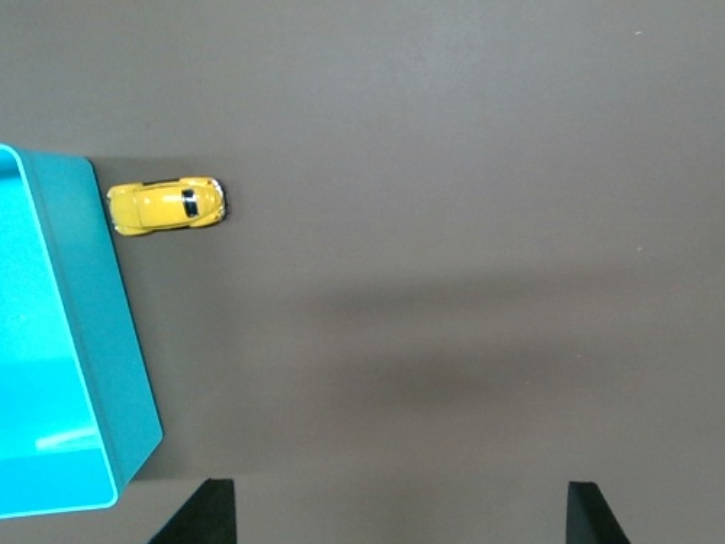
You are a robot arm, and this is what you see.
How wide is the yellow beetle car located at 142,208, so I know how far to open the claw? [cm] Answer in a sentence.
To grasp the yellow beetle car located at 142,208, the gripper must open about 4.4 cm.
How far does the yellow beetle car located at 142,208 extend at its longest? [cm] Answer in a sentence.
End to end, the yellow beetle car located at 142,208 spans about 10.5 cm.
